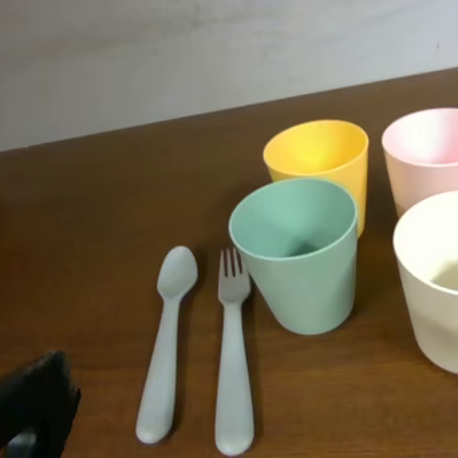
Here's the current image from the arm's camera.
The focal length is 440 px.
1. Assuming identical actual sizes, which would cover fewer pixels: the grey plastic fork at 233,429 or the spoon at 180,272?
The spoon
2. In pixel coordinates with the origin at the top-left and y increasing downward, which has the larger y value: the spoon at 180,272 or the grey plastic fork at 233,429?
The grey plastic fork
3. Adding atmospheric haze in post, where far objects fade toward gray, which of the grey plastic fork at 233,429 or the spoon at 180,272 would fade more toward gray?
The spoon
